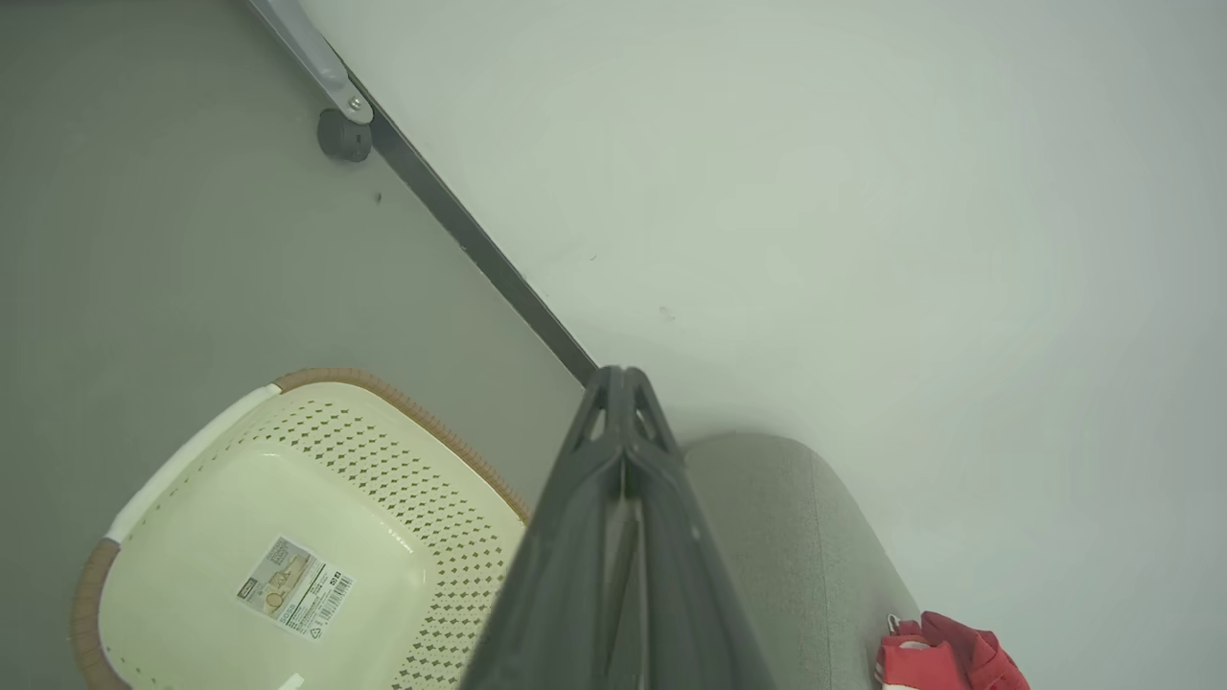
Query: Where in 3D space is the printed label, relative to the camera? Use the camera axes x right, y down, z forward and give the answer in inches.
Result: (-11.3, 7.9, 16.0)
